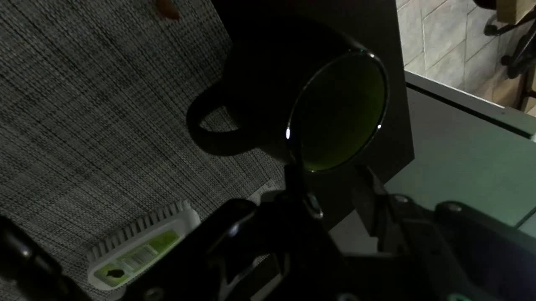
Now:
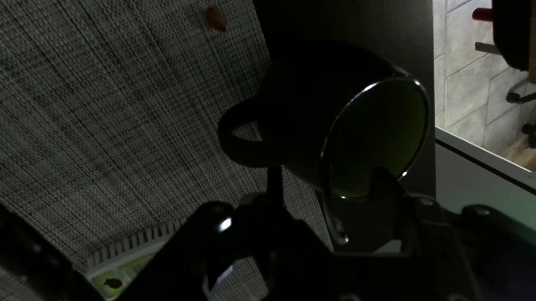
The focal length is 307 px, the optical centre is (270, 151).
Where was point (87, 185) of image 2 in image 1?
[71, 189]
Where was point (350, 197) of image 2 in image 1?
[319, 170]
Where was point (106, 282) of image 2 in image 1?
[109, 274]
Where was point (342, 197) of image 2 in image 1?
[312, 171]
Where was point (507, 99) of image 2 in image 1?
[485, 32]
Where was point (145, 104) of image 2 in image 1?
[111, 104]
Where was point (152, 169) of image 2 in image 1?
[132, 165]
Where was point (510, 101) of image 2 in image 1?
[488, 34]
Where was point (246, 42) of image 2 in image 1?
[203, 27]
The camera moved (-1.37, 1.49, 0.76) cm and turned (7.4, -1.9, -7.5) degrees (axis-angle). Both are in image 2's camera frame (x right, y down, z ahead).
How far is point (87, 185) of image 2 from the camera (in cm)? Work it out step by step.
Match in image 1: (71, 189)
Lens distortion: small
Corrected for the turn = (71, 189) rotated by (-7.4, 1.9, 7.5) degrees = (76, 203)
Disparity in y = 203 - 185 = 18 px
Pixels from centre = 203 - 151 = 52 px
Depth = (focal length × move down - pixels from centre × move ahead) / disparity = (307 × 1.49 - 52 × 0.76) / 18 = (457.43 - 39.52) / 18 = 417.91 / 18 = 23.2 cm
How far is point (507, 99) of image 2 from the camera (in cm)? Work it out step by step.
Match in image 1: (485, 32)
Lens distortion: small
Corrected for the turn = (485, 32) rotated by (-7.4, 1.9, 7.5) degrees = (504, 102)
Disparity in x = 504 - 507 = -3 px, too small to triangulate
Estimated depth ≈ 176.6 cm
